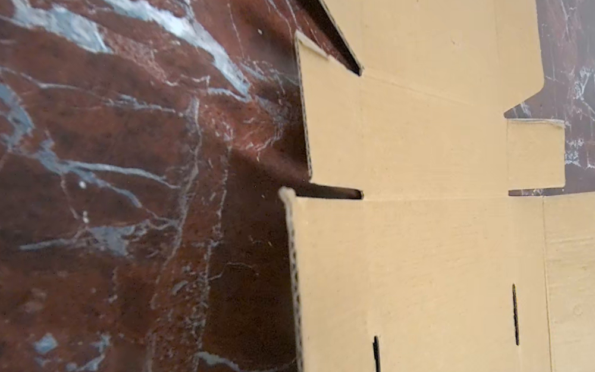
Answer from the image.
Q: The spot at pixel column 177, row 191 vs the spot at pixel column 459, row 269: is the first one farther from the camera?
A: no
Q: Compare the spot at pixel column 80, row 340 with the spot at pixel column 230, row 121: which one is closer to the camera?
A: spot at pixel column 80, row 340
Q: need distance the spot at pixel column 230, row 121 to the spot at pixel column 177, row 191
[millimeters] A rough figure will do. Leave out the unit.
A: 30
Q: What's the camera depth reading for the spot at pixel column 404, row 81, in millimeters? A rough figure will do. Leave out the unit.
A: 199
